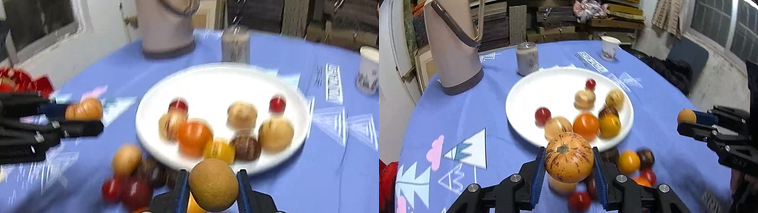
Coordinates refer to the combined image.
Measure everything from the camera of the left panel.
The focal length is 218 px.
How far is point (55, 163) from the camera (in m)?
0.29
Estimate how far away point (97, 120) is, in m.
0.18
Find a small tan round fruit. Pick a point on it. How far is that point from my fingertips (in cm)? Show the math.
Where the fingertips would meet: at (213, 182), depth ≈ 12.9 cm
Small tan round fruit: at (213, 184), depth ≈ 10.5 cm
Forward = object depth - fingertip depth = 10.5 - 12.9 = -2.4 cm
Right of the fingertips ≈ 0.0 cm
Down from the fingertips ≈ -0.6 cm
Total distance = √(forward² + right² + down²) = √((-2.4)² + 0.0² + (-0.6)²) = 2.5 cm
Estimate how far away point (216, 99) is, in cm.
38.2
